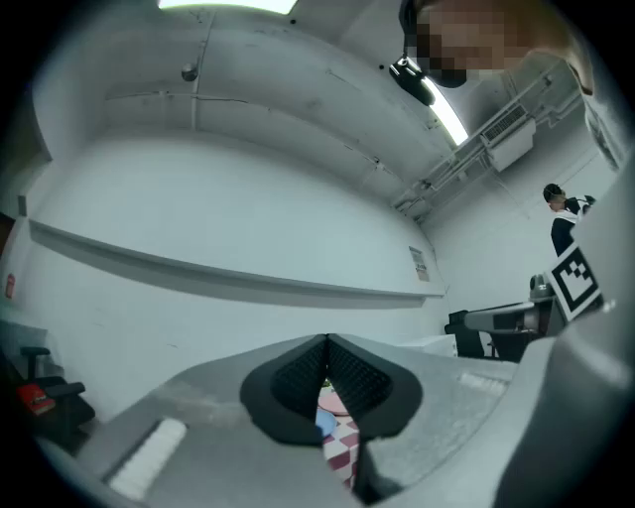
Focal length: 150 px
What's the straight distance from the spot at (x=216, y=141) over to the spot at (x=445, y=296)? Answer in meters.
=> Just about 3.87 m.
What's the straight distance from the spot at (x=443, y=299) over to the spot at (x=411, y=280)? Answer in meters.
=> Just about 1.09 m.
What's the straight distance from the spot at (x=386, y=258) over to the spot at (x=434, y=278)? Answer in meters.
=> Just about 1.20 m.
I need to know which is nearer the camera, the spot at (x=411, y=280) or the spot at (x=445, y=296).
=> The spot at (x=411, y=280) is closer.
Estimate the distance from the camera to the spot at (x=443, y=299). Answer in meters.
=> Depth: 2.06 m.
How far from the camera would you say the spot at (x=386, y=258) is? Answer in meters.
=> About 1.61 m from the camera.
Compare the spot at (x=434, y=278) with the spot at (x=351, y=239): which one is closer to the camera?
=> The spot at (x=351, y=239), it seems.
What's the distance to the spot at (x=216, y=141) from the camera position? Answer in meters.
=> Depth: 1.22 m.
